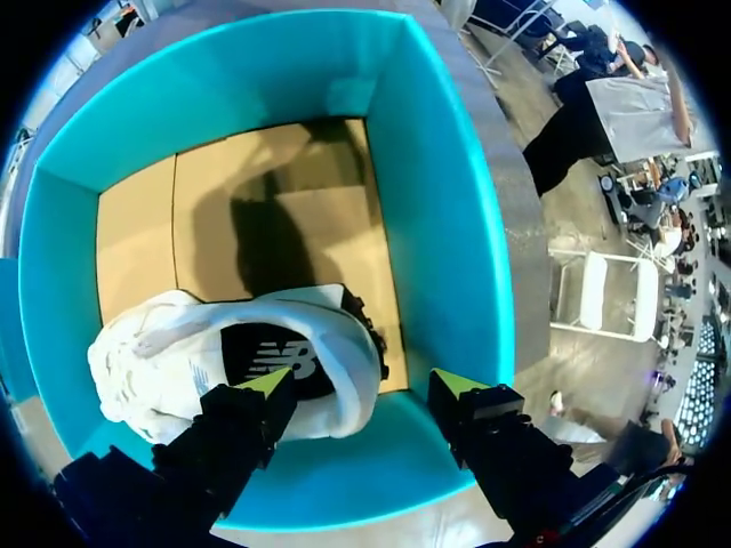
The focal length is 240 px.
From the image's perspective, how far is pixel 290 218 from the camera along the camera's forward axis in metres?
0.204

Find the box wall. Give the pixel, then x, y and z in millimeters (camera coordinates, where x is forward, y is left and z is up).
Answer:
[457, 230], at (113, -47, 25)

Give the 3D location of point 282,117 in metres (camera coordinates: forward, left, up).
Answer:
(0.189, 0.079, 0.160)

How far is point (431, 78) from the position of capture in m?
0.093

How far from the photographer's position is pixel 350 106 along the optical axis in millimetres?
194

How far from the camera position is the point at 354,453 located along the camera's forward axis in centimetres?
13.7

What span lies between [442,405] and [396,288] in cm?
13.5

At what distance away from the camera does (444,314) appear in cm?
13.9

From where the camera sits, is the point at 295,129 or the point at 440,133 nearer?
the point at 440,133

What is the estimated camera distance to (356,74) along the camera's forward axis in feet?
0.481

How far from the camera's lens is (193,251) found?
0.610 feet

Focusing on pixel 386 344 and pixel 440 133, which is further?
pixel 386 344

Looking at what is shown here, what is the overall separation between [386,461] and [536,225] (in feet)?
1.074

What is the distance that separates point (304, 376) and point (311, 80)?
0.230 m

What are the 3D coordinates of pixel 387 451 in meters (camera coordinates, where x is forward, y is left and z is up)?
(0.134, -0.017, -0.117)

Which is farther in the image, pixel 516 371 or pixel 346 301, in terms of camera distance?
pixel 516 371

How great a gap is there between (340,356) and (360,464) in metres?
0.092

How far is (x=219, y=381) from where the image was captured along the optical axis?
0.338 feet
